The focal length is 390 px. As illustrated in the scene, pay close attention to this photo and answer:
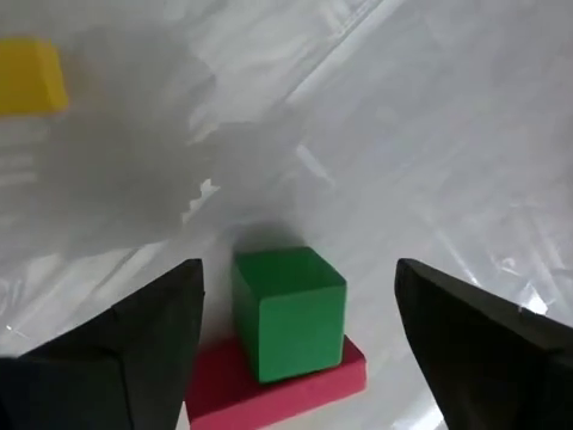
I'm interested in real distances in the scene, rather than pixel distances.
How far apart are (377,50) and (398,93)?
17 mm

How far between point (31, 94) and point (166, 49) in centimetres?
4.3

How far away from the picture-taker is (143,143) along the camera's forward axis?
114mm

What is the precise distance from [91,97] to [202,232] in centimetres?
5.3

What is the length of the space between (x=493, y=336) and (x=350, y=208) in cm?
8.4

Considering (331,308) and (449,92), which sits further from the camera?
(449,92)

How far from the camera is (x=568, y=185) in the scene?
19.7 cm

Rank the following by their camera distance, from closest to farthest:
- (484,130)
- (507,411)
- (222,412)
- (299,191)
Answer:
(507,411) → (222,412) → (299,191) → (484,130)

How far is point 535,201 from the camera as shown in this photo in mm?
191

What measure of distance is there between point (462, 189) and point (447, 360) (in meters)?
0.10

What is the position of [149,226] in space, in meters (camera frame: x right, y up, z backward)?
(-0.044, -0.004, -0.122)

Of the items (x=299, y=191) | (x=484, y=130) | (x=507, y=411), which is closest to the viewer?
(x=507, y=411)

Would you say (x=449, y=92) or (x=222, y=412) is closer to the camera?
(x=222, y=412)

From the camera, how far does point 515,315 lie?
0.246 feet

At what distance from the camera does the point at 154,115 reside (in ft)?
0.37

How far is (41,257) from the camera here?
111mm

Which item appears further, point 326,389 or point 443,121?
point 443,121

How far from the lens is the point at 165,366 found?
2.94 inches

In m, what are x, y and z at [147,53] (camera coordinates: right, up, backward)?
(-0.040, 0.046, -0.108)

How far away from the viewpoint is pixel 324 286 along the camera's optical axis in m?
0.12

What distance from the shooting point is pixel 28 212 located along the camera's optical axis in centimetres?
10.6

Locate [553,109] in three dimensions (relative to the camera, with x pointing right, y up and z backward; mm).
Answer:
(115, 46, -178)

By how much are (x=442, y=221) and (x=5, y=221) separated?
0.16 metres
